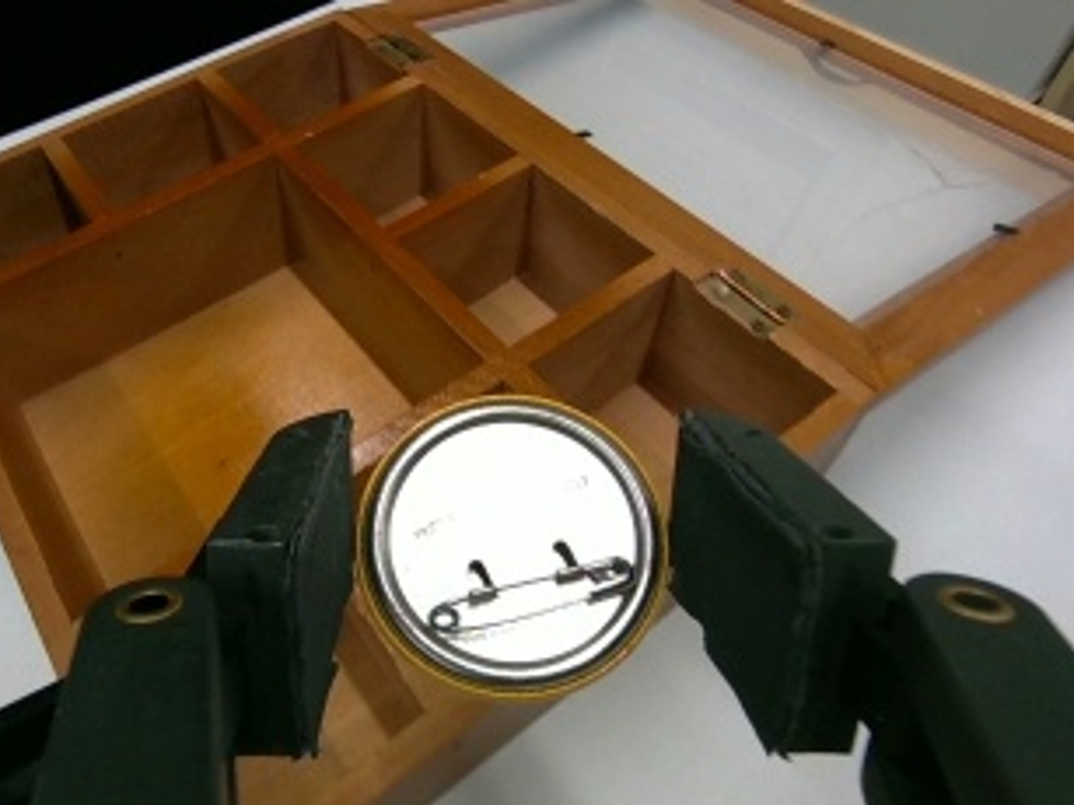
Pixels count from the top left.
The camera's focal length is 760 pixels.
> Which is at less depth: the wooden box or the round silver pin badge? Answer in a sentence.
Comparing how far the wooden box and the round silver pin badge are from the camera, the nearer is the round silver pin badge.
